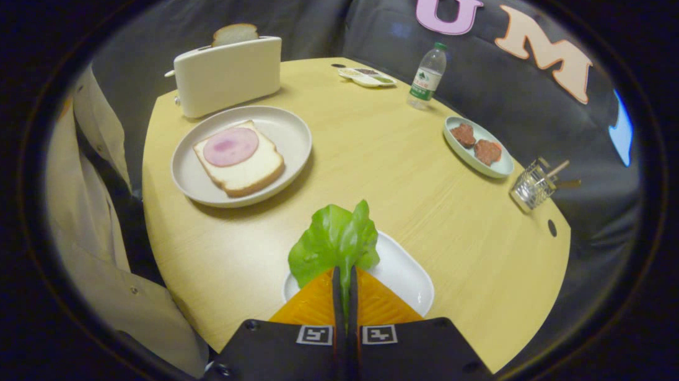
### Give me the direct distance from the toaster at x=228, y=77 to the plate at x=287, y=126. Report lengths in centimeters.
18.3 cm

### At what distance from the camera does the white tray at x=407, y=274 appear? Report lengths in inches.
7.8 in

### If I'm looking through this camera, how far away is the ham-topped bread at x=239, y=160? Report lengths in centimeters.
24.1 cm

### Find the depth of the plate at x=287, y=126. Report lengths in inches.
12.4 in

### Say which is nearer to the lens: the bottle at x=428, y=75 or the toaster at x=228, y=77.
the toaster

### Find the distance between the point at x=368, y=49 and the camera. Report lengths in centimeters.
67.8 cm

